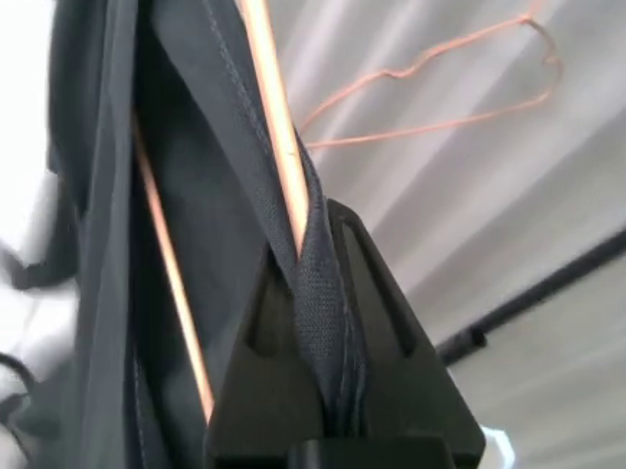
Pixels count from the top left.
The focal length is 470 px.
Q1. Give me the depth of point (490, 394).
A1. About 133.3 centimeters.

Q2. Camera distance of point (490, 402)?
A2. About 134.3 centimeters.

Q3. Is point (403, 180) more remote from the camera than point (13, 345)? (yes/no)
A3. Yes.

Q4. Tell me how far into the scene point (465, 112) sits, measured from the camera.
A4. About 105.1 centimeters.

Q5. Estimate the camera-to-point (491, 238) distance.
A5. About 111.6 centimeters.

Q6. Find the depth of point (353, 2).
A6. About 109.7 centimeters.

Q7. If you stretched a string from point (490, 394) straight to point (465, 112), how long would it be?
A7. About 78.0 centimeters.

